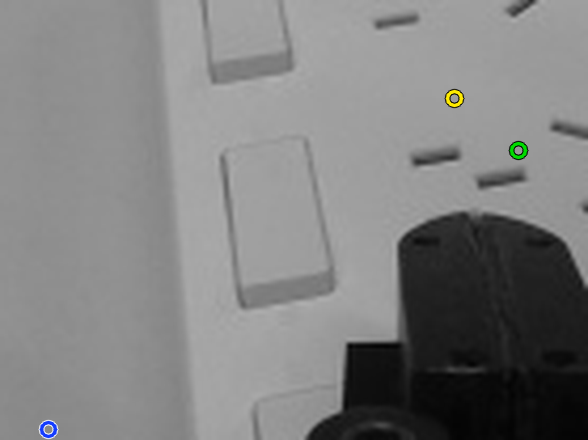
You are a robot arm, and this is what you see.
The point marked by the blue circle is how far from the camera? 15.3 cm
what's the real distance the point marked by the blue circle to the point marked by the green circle 8.8 cm
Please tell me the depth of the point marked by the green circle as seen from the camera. 14.3 cm
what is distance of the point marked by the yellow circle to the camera 15.0 cm
